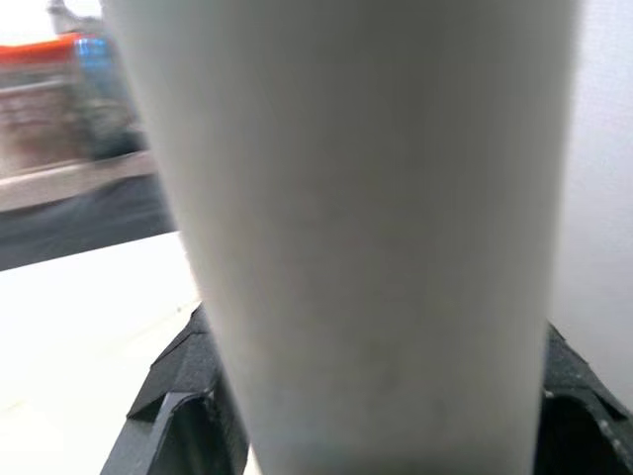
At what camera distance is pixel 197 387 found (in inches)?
2.43

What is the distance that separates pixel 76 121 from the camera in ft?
3.284

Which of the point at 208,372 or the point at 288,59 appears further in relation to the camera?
the point at 208,372

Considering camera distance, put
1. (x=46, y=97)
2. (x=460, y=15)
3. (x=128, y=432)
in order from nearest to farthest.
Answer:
(x=460, y=15)
(x=128, y=432)
(x=46, y=97)

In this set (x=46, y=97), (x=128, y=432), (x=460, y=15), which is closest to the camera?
(x=460, y=15)

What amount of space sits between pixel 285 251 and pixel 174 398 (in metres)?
0.031

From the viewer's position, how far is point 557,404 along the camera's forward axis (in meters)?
0.061

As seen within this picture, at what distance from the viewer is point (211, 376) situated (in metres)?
0.063

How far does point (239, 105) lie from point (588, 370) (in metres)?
0.068

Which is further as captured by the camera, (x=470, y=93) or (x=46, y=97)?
(x=46, y=97)

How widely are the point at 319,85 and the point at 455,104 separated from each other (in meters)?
0.015

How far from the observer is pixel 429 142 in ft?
0.143

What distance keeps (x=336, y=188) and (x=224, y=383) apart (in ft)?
0.123

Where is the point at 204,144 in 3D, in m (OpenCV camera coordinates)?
(-0.013, -0.010, 0.046)

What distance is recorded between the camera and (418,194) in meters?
0.046

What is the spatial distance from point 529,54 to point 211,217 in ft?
0.137

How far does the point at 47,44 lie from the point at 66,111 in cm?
14.9

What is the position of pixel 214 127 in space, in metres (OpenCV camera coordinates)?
(-0.011, -0.012, 0.045)

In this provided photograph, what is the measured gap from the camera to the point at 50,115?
986 mm

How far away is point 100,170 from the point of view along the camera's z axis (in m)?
1.043

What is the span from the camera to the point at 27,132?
996 mm

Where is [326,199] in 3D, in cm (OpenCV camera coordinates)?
(0.1, -0.4, 4.5)
